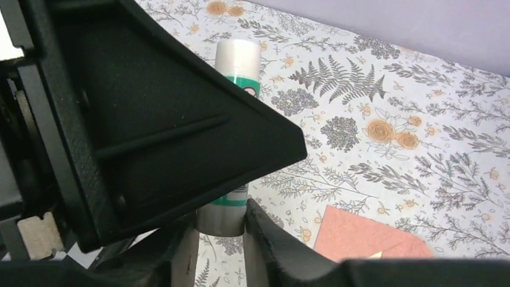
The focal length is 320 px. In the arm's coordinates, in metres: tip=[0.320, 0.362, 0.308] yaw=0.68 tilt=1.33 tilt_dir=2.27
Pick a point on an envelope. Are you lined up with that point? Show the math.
Envelope: at (353, 237)
Spot straight below the gripper: (220, 206)
Gap right in the picture ≈ 0.147 m
Gap up in the picture ≈ 0.052 m, after correcting for the viewing angle (in raw pixels, the point is below the landing spot)
Picture right, in the arm's axes = (cos(yaw), sin(yaw)) = (cos(0.68), sin(0.68)) = (0.778, 0.629)
Picture up, in the arm's axes = (-sin(yaw), cos(yaw)) = (-0.629, 0.778)
Move = gap right × picture right + gap up × picture up = 0.147 × (0.778, 0.629) + 0.052 × (-0.629, 0.778) = (0.082, 0.133) m
Target = tip + move = (0.320, 0.362) + (0.082, 0.133) = (0.402, 0.495) m
Length of the move = √(0.082² + 0.133²) = 0.156 m
Lined up (within 0.02 m)? 0.156 ≥ 0.02, so no
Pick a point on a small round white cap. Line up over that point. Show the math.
Small round white cap: at (237, 58)
Spot straight below the gripper: (220, 206)
Gap right in the picture ≈ 0.012 m
Gap up in the picture ≈ 0.038 m
Picture right, in the arm's axes = (cos(yaw), sin(yaw)) = (cos(0.68), sin(0.68)) = (0.778, 0.629)
Picture up, in the arm's axes = (-sin(yaw), cos(yaw)) = (-0.629, 0.778)
Move = gap right × picture right + gap up × picture up = 0.012 × (0.778, 0.629) + 0.038 × (-0.629, 0.778) = (-0.015, 0.037) m
Target = tip + move = (0.320, 0.362) + (-0.015, 0.037) = (0.305, 0.399) m
Length of the move = √((-0.015)² + 0.037²) = 0.040 m
Lined up to begin with (within 0.02 m)? 0.040 ≥ 0.02, so no
